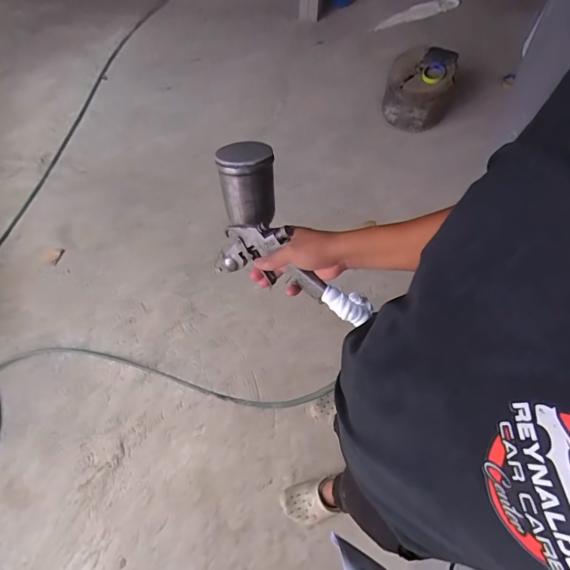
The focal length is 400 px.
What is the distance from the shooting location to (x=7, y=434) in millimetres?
1336

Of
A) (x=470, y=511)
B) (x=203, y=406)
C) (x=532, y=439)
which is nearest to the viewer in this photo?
(x=532, y=439)

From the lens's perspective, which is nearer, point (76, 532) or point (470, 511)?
point (470, 511)

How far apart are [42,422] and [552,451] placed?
1.533 meters

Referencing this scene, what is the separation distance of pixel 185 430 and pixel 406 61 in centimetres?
167.9

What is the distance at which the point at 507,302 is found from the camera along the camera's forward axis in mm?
209

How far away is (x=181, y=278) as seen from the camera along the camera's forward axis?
1525mm

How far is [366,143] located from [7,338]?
1636mm

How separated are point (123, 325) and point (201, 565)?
2.693 ft

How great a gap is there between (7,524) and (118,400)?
471 millimetres

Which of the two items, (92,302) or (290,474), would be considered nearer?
(290,474)

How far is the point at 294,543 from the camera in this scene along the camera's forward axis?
1.156 metres

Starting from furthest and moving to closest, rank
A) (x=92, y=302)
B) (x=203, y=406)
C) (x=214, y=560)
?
(x=92, y=302) → (x=203, y=406) → (x=214, y=560)

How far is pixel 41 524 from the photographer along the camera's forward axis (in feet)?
3.936

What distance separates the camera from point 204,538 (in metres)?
1.165

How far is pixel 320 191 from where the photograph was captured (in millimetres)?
1615

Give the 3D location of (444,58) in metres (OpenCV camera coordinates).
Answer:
(0.637, -0.902, 1.608)

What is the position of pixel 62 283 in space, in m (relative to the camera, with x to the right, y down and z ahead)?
(-0.873, -0.003, 1.568)

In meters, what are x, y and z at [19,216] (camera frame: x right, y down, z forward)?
(-1.158, -0.298, 1.746)

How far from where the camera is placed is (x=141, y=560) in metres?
1.158

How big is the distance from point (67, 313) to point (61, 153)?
77.5 centimetres

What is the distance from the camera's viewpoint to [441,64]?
1.596 m
